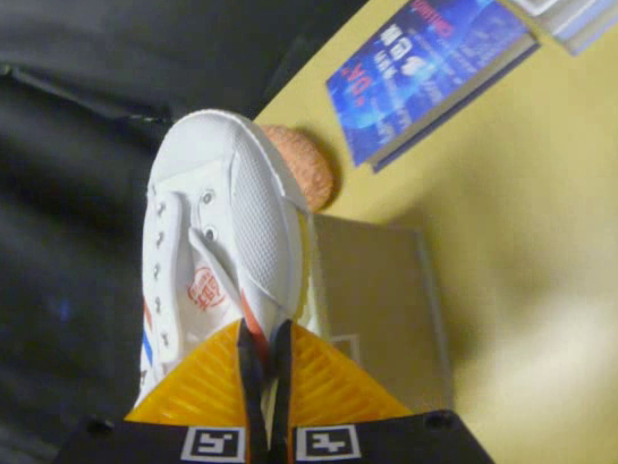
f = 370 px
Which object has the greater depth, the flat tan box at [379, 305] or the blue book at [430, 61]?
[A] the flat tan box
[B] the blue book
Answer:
B
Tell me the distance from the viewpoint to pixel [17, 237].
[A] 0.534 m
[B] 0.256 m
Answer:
A
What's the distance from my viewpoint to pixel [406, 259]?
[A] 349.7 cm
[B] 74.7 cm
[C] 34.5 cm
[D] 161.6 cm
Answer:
C
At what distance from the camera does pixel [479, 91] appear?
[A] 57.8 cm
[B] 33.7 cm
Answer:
B
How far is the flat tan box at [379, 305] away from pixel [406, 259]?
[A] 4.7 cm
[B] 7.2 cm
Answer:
B
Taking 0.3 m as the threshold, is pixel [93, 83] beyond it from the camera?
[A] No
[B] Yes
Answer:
B
